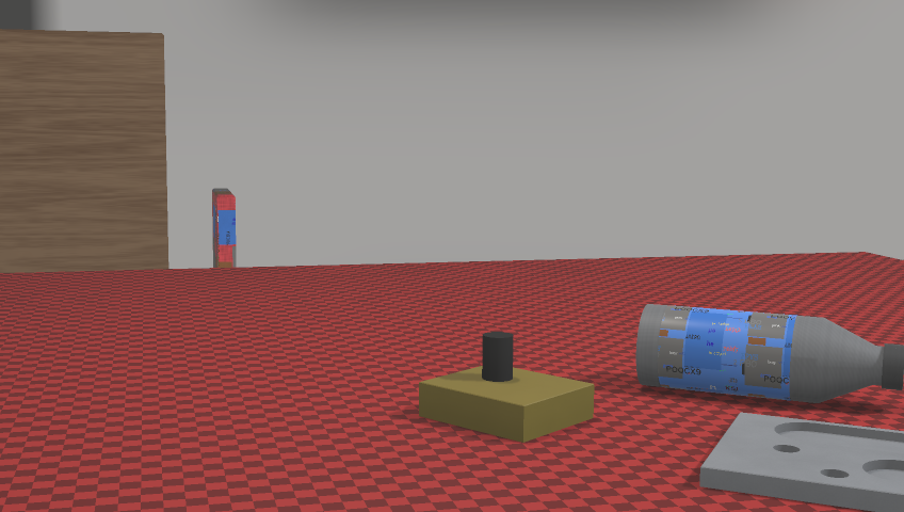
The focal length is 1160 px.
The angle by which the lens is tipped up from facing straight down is 82 deg.
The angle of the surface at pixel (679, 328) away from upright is 40 deg.
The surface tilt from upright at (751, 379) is 24 deg.
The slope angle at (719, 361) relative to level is 88 deg.
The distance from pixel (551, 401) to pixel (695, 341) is 0.137 metres.
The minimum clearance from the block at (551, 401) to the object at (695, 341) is 0.073 metres.
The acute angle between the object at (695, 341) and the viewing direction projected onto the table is 68 deg.
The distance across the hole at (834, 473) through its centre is 0.014 metres.
